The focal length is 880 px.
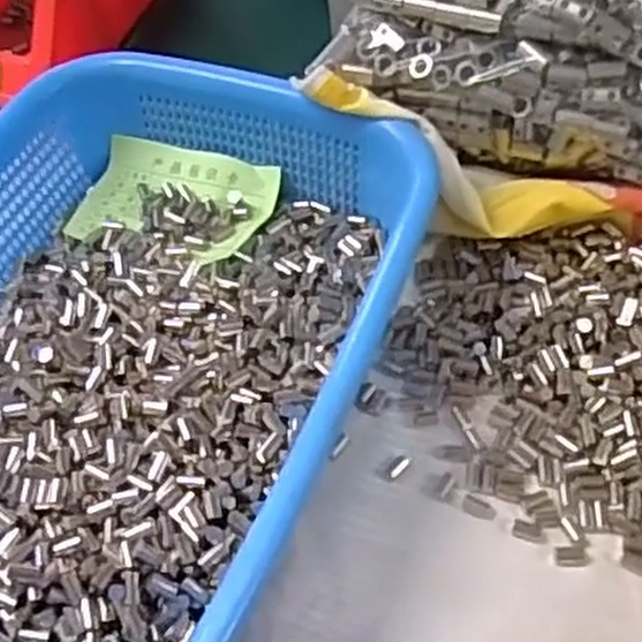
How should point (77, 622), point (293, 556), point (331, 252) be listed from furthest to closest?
point (331, 252), point (293, 556), point (77, 622)

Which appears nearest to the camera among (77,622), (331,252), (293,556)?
(77,622)

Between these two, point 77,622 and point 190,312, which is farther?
point 190,312

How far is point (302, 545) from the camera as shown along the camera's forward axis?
0.346 meters

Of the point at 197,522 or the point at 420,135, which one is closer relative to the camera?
the point at 197,522

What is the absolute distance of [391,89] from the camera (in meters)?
0.393

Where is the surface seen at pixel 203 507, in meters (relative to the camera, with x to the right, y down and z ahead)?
(-0.042, 0.067, 0.318)

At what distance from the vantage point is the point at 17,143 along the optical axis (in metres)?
0.408

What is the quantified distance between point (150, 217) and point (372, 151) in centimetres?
11.4

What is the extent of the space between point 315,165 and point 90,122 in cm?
11.4

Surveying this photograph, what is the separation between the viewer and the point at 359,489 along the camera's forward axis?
35.9cm

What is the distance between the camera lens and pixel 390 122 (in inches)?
14.92

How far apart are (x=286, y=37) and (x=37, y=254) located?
251 millimetres

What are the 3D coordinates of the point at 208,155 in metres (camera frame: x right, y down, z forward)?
(-0.057, -0.083, 0.440)

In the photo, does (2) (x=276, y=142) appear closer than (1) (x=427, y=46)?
No

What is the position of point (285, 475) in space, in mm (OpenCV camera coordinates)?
(-12, 51, 289)

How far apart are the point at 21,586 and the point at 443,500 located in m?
0.161

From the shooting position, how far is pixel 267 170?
1.419 ft

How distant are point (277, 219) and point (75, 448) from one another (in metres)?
0.149

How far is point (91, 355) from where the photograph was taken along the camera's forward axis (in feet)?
1.192

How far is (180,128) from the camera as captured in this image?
436 mm

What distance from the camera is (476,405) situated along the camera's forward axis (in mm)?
375

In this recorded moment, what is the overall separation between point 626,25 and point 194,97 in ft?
0.639
